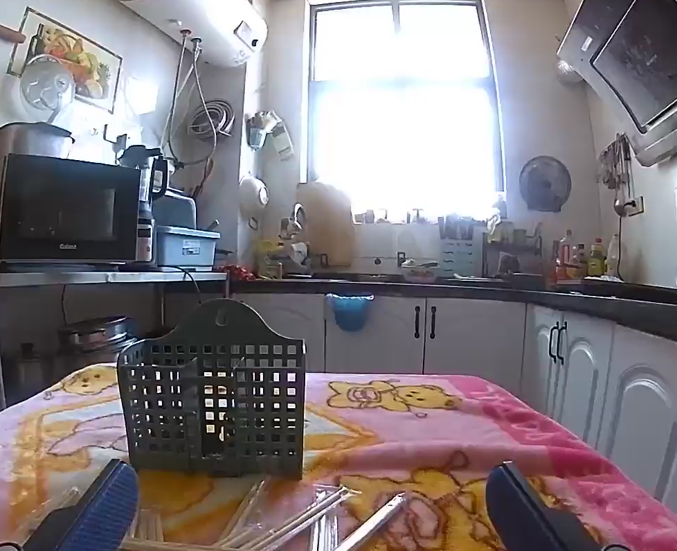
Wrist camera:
(1) How far is the point at (338, 263) from me, looking through this camera in cm?
Solution: 229
(2) Check: the point at (352, 86) nearer than 600 centimetres to camera?
Solution: yes
(3) Camera-to-point at (388, 425) range in cm?
Solution: 52
(4) Tell me the distance between the camera and the point at (17, 320). Answer in cm.
Solution: 108
(5) which is nearer, the point at (40, 305) or the point at (467, 120)
Solution: point at (40, 305)
(6) The point at (450, 195): more than 430 centimetres from the lens or not?
Solution: no
